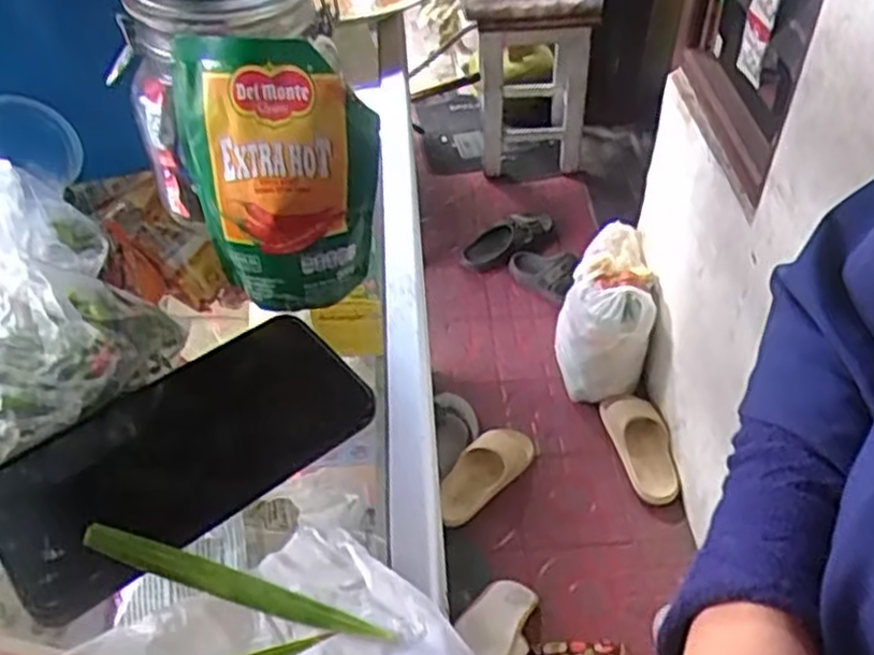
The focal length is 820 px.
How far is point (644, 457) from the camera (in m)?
1.557
